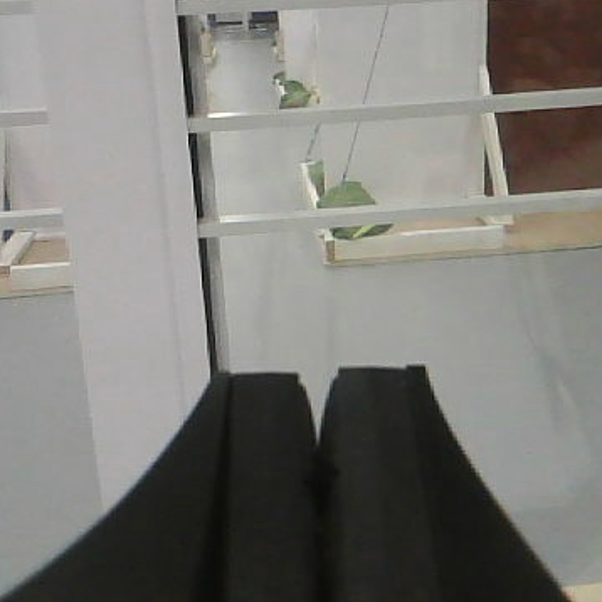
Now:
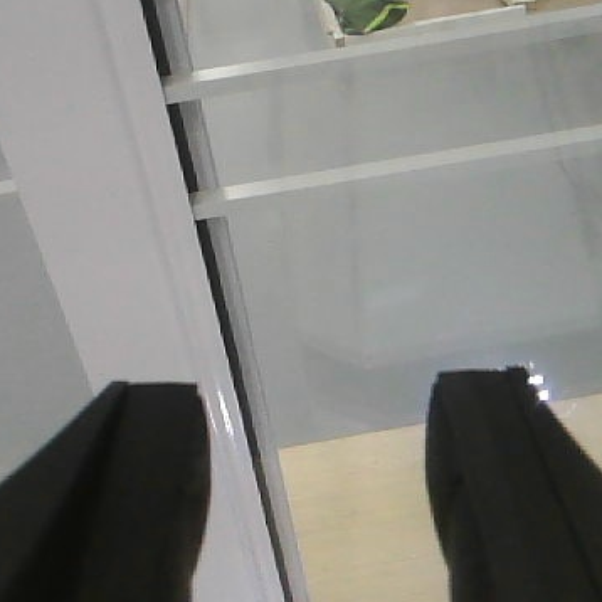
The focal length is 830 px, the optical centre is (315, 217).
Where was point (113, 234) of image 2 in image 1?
[132, 242]
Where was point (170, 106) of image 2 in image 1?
[193, 140]
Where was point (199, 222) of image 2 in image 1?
[203, 241]
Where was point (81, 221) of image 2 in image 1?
[108, 227]
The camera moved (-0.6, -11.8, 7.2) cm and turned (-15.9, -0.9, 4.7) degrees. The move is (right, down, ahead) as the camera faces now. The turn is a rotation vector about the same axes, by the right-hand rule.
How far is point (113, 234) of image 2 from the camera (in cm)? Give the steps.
In image 1: (132, 242)
Lens distortion: small
With the camera's turn undone = (132, 242) rotated by (15.9, 0.9, -4.7) degrees = (134, 23)
Disparity in y = 23 − 234 = -211 px
Pixels from centre = 23 − 217 = -194 px
Depth = (focal length × move down − pixels from centre × move ahead) / disparity = (830 × (-11.8) − (-194) × 7.2) / (-211) = (-9794 − (-1396.8)) / (-211) = -8397.2 / (-211) = 39.8 cm
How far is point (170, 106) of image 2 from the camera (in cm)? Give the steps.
In image 1: (193, 140)
Lens distortion: small
With the camera's turn undone = (193, 140) rotated by (15.9, 0.9, -4.7) degrees = (183, -93)
Disparity in y = -93 − 106 = -199 px
Pixels from centre = -93 − 217 = -310 px
Depth = (focal length × move down − pixels from centre × move ahead) / disparity = (830 × (-11.8) − (-310) × 7.2) / (-199) = (-9794 − (-2232)) / (-199) = -7562 / (-199) = 38.0 cm
